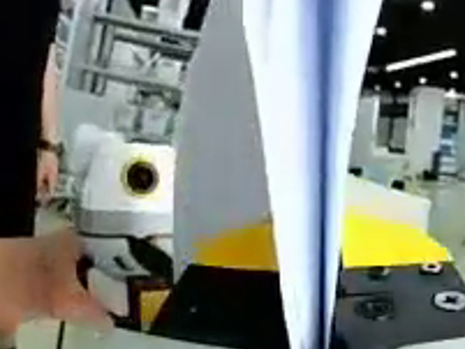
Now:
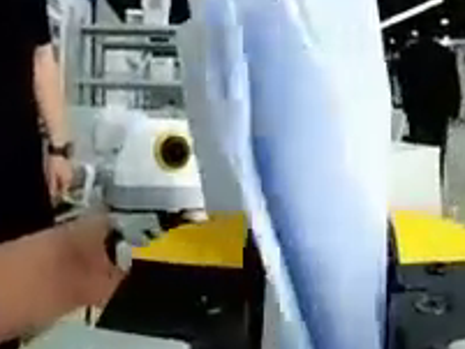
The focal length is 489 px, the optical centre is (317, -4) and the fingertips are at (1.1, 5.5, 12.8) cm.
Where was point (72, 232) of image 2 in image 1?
[43, 243]
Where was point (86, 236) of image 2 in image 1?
[57, 248]
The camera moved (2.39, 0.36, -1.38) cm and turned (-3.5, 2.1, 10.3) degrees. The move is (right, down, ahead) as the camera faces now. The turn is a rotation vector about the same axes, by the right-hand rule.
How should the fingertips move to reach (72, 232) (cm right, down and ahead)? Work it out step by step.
In image 1: (43, 243)
Lens distortion: too large to triangulate
Depth ≈ 27.5 cm
Right of the camera ≈ -16.7 cm
Down from the camera ≈ 16.2 cm
Offset = (right, down, depth) - fingertips = (-16.7, 16.2, 27.5) - (1.1, 5.5, 12.8) = (-17.8, 10.7, 14.7) cm
Is that point where the fingertips would close? no
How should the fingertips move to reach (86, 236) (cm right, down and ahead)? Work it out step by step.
In image 1: (57, 248)
Lens distortion: too large to triangulate
Depth ≈ 26.9 cm
Right of the camera ≈ -15.3 cm
Down from the camera ≈ 16.0 cm
Offset = (right, down, depth) - fingertips = (-15.3, 16.0, 26.9) - (1.1, 5.5, 12.8) = (-16.4, 10.5, 14.1) cm
Is that point where the fingertips would close? no
